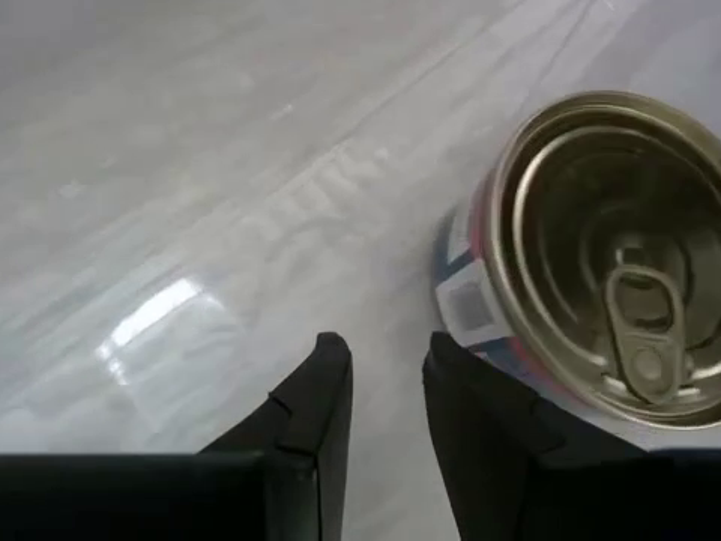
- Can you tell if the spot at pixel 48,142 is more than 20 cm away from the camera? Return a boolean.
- false
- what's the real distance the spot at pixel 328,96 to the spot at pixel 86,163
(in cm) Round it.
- 8 cm
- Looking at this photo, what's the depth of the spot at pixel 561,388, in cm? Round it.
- 11 cm
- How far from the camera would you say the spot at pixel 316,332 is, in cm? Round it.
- 14 cm
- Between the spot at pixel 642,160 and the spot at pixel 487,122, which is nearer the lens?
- the spot at pixel 642,160
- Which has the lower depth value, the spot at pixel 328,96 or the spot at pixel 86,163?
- the spot at pixel 86,163
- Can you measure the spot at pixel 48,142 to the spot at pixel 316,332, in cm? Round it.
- 9 cm
